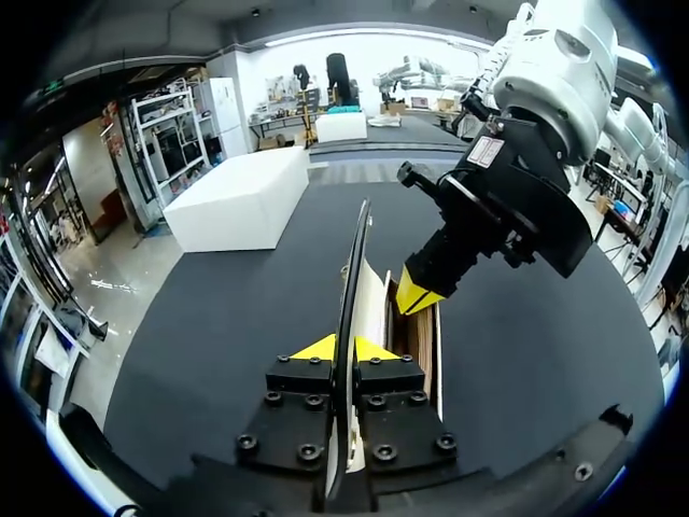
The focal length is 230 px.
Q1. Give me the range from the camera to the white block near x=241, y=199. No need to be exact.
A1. Depth: 44 cm.

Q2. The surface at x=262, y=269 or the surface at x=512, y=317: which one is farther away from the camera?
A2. It would be the surface at x=262, y=269.

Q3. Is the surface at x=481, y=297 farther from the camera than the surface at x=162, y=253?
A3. No.

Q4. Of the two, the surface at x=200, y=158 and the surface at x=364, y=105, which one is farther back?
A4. I'd go with the surface at x=364, y=105.

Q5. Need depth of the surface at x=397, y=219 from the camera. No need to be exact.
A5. I'd say 57 cm.

